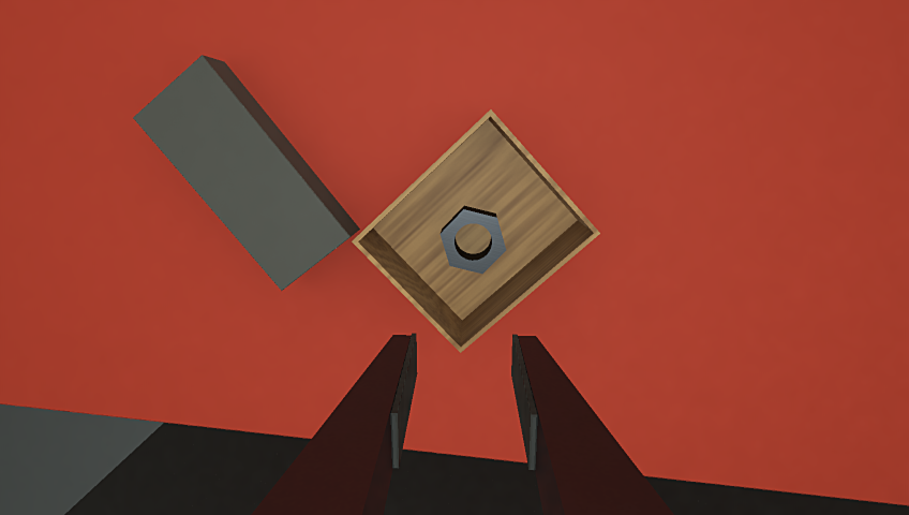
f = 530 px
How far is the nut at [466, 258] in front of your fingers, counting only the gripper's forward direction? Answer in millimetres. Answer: 224 millimetres.
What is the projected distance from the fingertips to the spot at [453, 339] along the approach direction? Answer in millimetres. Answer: 191 millimetres.
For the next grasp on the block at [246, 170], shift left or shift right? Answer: Left.
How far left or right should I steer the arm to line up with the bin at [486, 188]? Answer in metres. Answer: 0.014 metres right.
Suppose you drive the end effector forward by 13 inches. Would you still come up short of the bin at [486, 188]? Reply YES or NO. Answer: NO.
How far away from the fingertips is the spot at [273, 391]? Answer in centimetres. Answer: 31.5 centimetres.
